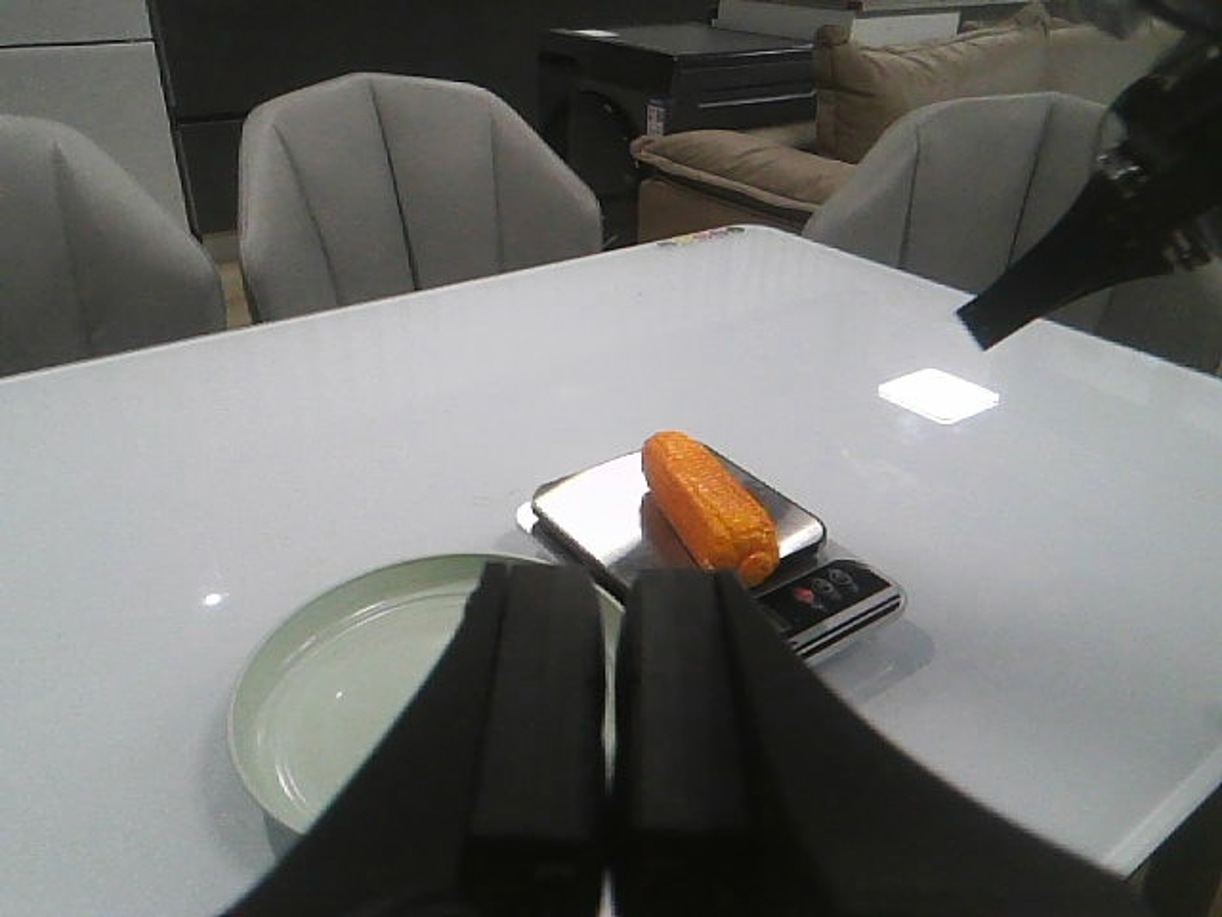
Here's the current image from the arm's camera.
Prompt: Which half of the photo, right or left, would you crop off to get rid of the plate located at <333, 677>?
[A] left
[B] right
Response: A

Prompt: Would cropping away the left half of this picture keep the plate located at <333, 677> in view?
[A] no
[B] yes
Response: A

